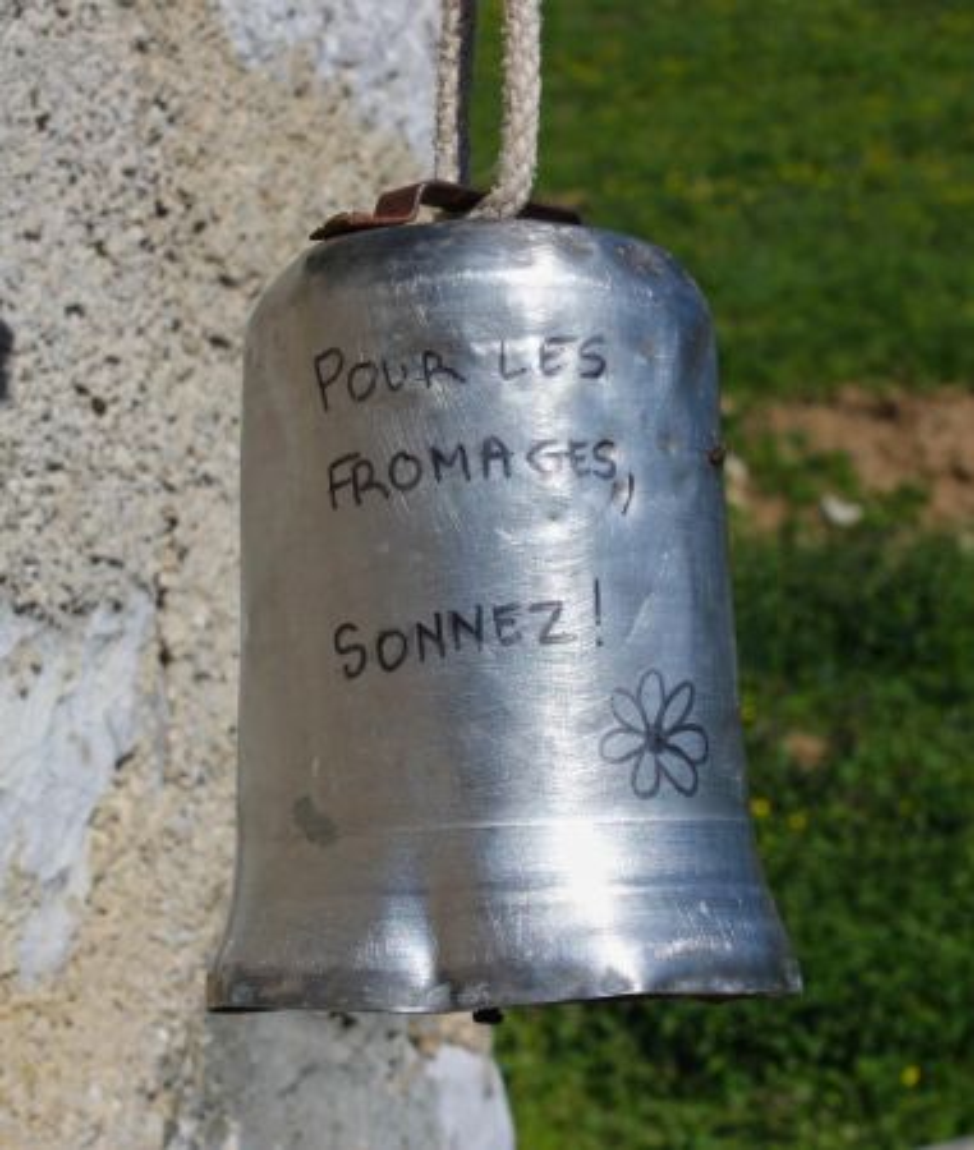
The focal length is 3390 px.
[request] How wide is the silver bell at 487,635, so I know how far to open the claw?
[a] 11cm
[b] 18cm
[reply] a
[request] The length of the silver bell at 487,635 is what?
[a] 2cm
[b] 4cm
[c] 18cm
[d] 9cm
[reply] c
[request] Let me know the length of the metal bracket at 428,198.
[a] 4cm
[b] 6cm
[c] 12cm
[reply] b
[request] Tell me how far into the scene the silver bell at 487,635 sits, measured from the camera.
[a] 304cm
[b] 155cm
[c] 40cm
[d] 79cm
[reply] d
